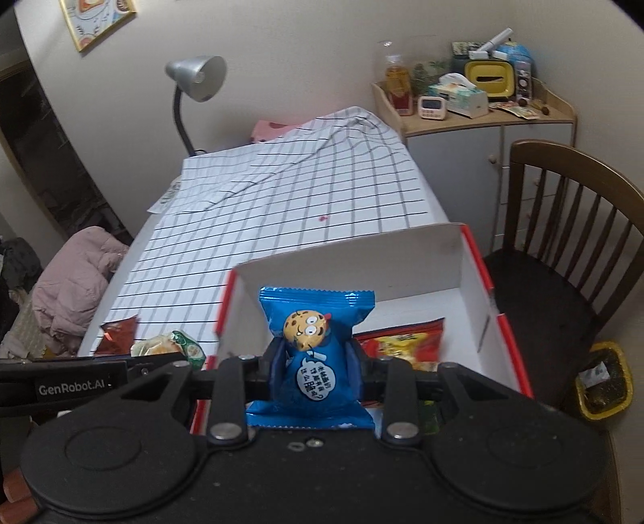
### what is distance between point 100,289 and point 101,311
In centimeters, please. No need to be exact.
46

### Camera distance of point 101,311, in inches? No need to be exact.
23

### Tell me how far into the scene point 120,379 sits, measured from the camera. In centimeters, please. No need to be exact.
11

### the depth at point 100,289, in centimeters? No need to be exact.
93

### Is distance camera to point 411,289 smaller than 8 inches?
No.

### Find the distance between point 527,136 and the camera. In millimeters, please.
638

